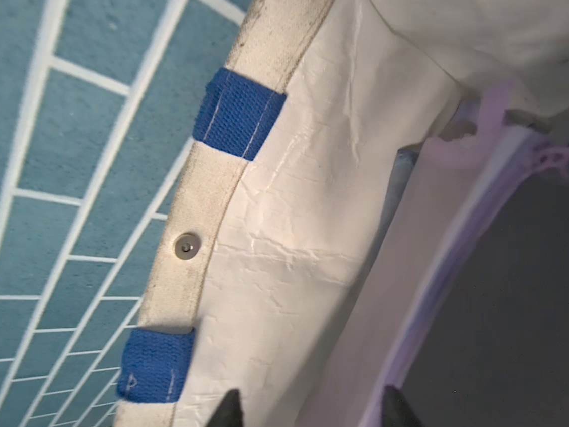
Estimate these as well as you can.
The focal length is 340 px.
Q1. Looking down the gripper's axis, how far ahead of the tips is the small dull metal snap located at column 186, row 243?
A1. 0.097 meters

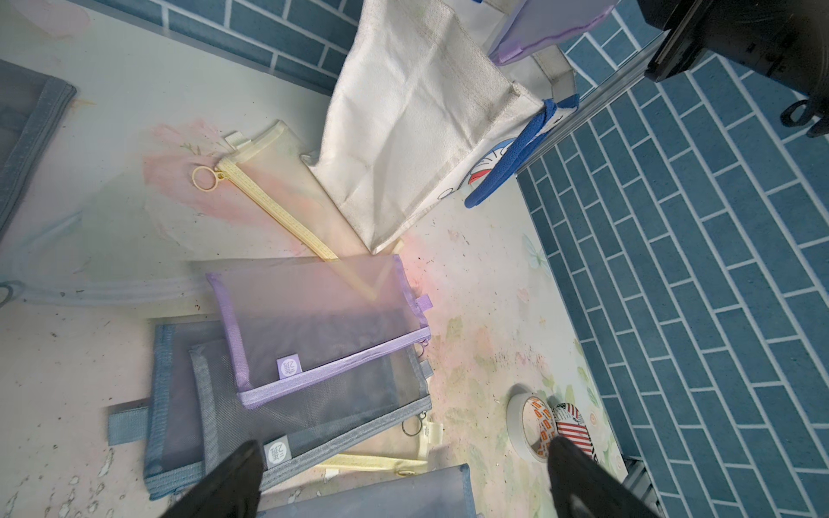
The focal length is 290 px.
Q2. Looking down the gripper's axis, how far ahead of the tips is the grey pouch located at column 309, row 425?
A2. 0.133 meters

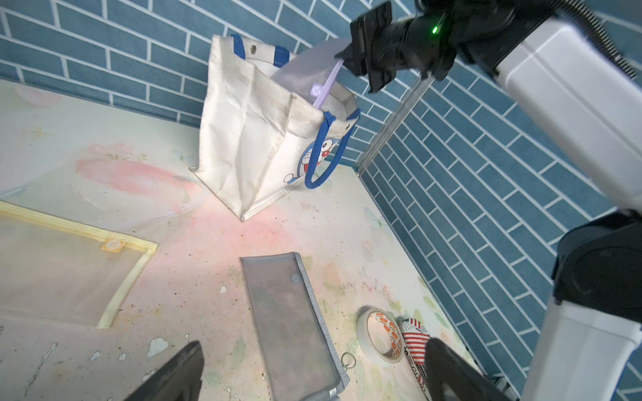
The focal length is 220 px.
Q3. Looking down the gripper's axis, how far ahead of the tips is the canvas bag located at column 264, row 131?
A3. 0.323 meters

